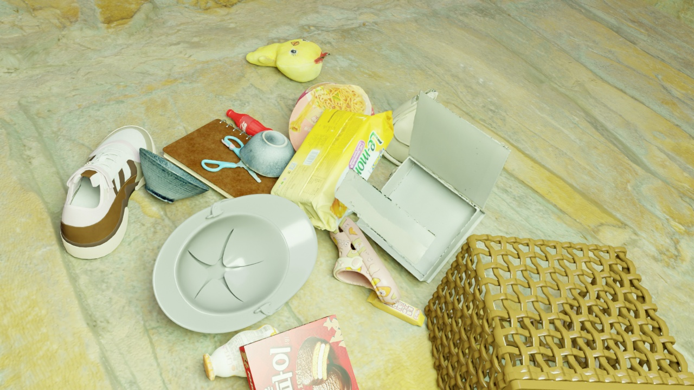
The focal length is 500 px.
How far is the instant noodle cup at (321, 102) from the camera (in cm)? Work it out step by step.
Opposite edges: (288, 131), (367, 94)
Actual size ≈ 18.0 cm
Apparent size = √((367 − 288)² + (131 − 94)²) = 87 px
Depth = focal length × actual size ÷ apparent size = 500 × 18.0 ÷ 87 = 103.4 cm
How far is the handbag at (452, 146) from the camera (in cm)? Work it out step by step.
Opposite edges: (413, 118), (500, 171)
Actual size ≈ 21.1 cm
Apparent size = √((500 − 413)² + (171 − 118)²) = 102 px
Depth = focal length × actual size ÷ apparent size = 500 × 21.1 ÷ 102 = 103.4 cm
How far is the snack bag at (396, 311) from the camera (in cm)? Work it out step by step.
Opposite edges: (369, 295), (424, 321)
Actual size ≈ 10.1 cm
Apparent size = √((424 − 369)² + (321 − 295)²) = 61 px
Depth = focal length × actual size ÷ apparent size = 500 × 10.1 ÷ 61 = 82.8 cm
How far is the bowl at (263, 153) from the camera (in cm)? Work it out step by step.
Opposite edges: (242, 146), (281, 173)
Actual size ≈ 9.1 cm
Apparent size = √((281 − 242)² + (173 − 146)²) = 47 px
Depth = focal length × actual size ÷ apparent size = 500 × 9.1 ÷ 47 = 96.8 cm
